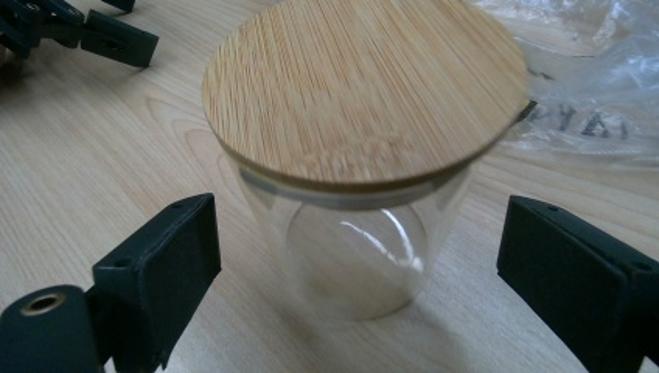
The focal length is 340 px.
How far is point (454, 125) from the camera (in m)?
0.061
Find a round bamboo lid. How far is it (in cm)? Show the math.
Pixel: (364, 90)
Edge pixels: (204, 95), (524, 95)
Apparent size = 524 - 204 = 320 px
Real size ≈ 6.4 cm
Distance = focal length × real size / apparent size = 340 × 6.4 / 320 = 6.8 cm
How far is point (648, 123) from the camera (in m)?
0.153
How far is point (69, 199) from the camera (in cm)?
17.1
